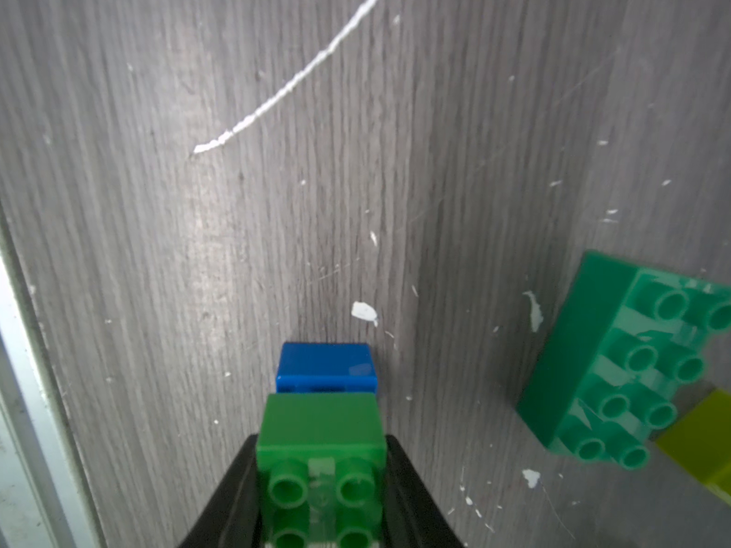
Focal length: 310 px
which way does the blue brick at (317, 367) need to move to get to the green brick at (638, 319)? left or right? -> right
Which vertical direction in image space increases the gripper's clearance from the green brick at (638, 319)? -> down
